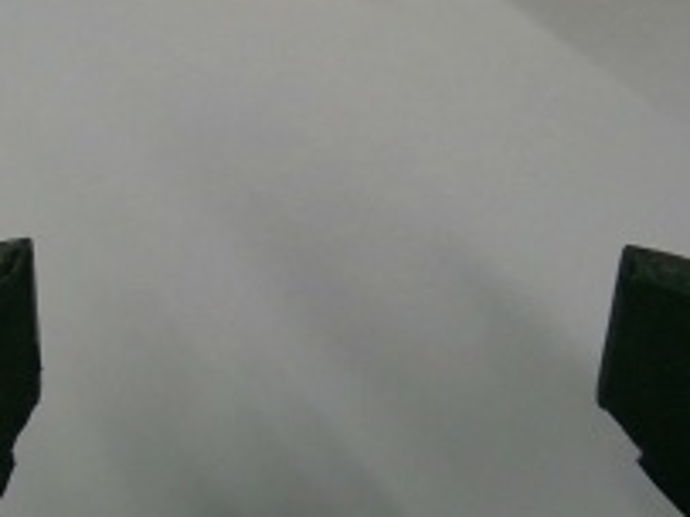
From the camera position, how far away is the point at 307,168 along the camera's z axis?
179mm

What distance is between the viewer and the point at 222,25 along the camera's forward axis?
0.660ft

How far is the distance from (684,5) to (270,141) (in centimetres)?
13.5

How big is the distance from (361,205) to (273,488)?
68mm

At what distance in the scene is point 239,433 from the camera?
0.14 meters

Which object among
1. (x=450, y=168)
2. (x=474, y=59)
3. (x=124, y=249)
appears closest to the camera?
(x=124, y=249)

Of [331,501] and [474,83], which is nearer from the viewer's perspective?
[331,501]

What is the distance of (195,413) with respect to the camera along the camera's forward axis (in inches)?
5.66

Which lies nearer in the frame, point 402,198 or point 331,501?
point 331,501

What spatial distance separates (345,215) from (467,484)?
6.4 centimetres

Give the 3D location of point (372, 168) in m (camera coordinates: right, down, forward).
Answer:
(0.006, -0.022, 0.181)

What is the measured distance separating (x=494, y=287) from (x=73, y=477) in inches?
3.77

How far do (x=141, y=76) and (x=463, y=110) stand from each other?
0.277ft

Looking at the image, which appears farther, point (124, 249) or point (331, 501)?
point (124, 249)

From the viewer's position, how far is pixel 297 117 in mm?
187

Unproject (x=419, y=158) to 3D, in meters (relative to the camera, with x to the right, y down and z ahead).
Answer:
(0.018, -0.025, 0.184)

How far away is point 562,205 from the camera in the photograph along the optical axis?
0.18m

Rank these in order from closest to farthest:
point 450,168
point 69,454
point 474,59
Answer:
point 69,454 < point 450,168 < point 474,59

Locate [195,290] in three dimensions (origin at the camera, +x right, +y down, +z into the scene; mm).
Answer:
(-32, 7, 158)

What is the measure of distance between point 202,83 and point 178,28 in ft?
0.07

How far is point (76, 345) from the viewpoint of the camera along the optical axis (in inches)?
5.83

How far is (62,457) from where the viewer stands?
5.36 inches

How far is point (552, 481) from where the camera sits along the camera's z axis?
14.6cm
